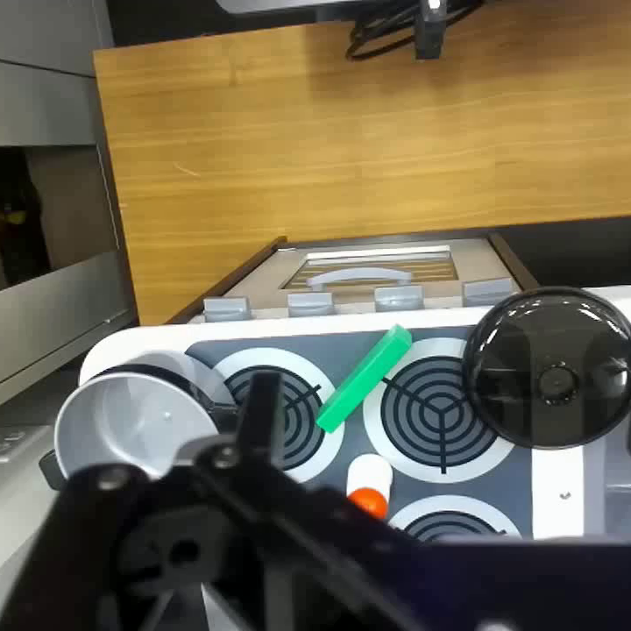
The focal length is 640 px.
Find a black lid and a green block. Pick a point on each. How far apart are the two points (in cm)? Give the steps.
Black lid: at (553, 360), depth ≈ 44.4 cm
Green block: at (393, 344), depth ≈ 44.4 cm
Gap across the image ≈ 11.1 cm
Depth gap = 44.4 - 44.4 = 0.0 cm
Distance = √(gap across the image² + depth gap²) = √(11.1² + 0.0²) = 11.1 cm
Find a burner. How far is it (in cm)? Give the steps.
Location: (428, 432)
Edges: (372, 444), (466, 400)
Size in pixels = √((466 - 372)² + (444 - 400)²) = 104 px
Actual size ≈ 8.1 cm
Depth = focal length × actual size / size in pixels = 640 × 8.1 / 104 = 49.8 cm
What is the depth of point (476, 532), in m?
0.507
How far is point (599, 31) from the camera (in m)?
0.874
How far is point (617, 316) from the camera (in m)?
0.435
